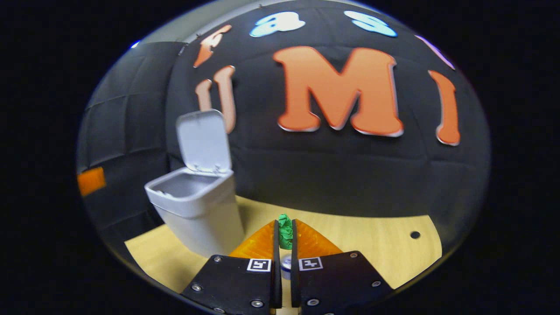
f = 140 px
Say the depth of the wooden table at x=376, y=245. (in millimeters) About 336 mm.
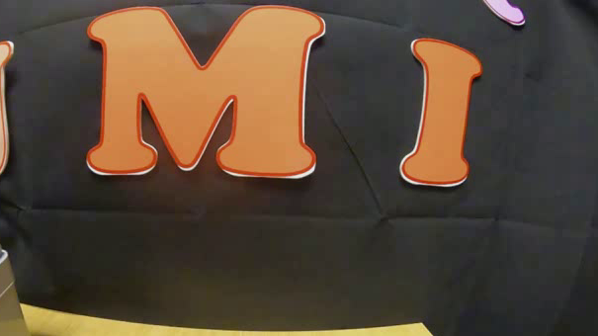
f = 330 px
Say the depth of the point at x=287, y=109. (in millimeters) About 527 mm.
